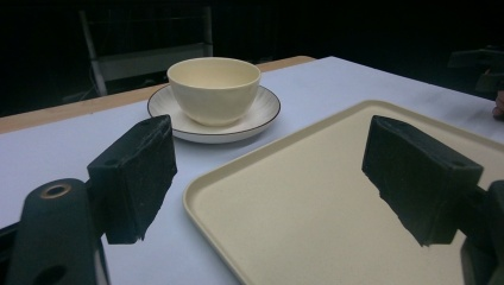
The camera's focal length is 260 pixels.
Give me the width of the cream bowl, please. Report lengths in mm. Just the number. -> 103
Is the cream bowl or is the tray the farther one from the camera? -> cream bowl
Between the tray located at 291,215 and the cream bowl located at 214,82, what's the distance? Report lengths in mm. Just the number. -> 242
